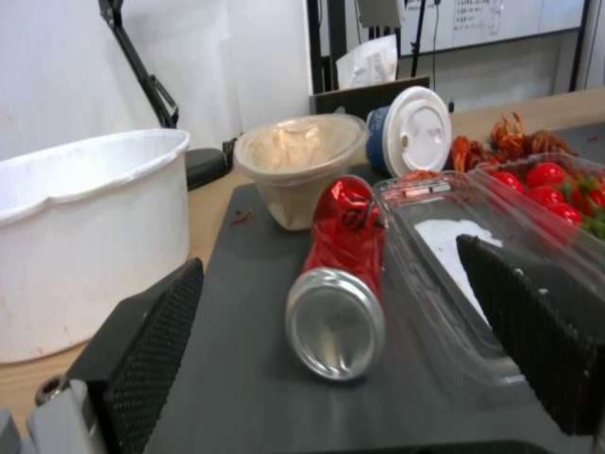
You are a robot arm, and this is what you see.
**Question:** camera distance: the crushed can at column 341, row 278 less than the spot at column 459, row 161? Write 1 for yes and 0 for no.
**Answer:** 1

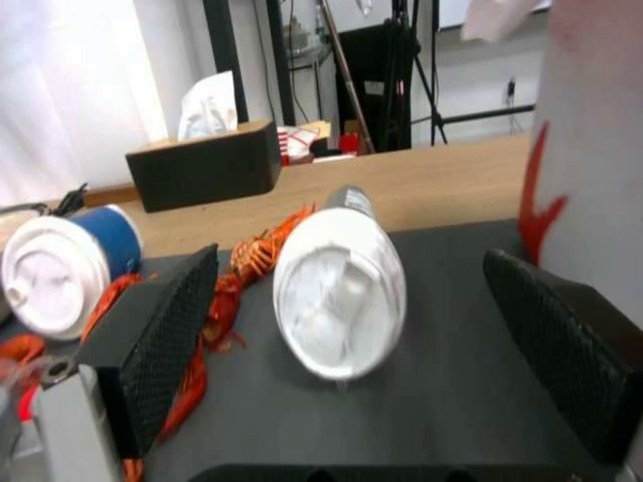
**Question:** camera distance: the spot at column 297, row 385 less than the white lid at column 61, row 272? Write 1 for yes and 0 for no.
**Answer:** 1

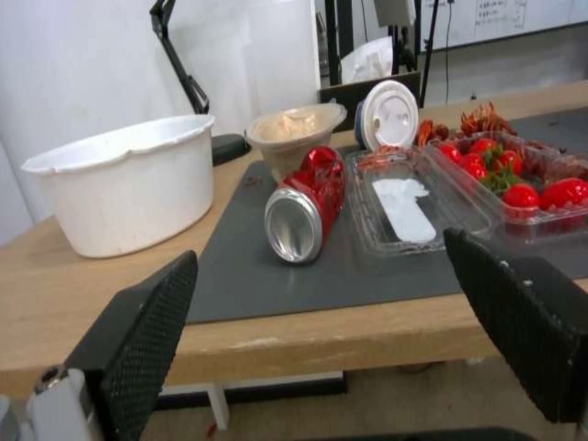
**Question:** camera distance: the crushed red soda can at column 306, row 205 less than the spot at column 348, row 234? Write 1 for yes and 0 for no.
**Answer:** 1

